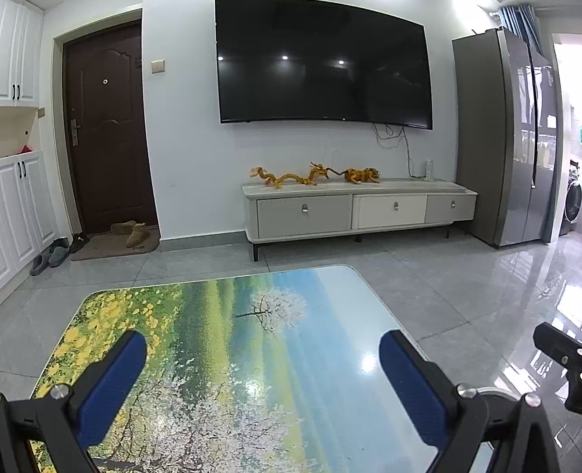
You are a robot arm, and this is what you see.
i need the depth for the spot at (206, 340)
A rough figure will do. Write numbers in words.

thirty-eight centimetres

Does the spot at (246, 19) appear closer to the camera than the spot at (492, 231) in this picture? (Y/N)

Y

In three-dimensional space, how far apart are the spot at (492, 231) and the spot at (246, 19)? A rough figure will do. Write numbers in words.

two hundred thirty-three centimetres

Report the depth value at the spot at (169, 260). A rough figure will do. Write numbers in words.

one hundred sixty-seven centimetres

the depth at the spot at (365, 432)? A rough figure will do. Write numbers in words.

twenty-four centimetres

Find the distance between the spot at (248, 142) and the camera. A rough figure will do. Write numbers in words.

one hundred sixty-nine centimetres

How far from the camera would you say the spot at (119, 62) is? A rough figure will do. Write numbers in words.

one hundred seventy-three centimetres

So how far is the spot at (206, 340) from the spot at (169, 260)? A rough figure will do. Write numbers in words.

one hundred forty-five centimetres

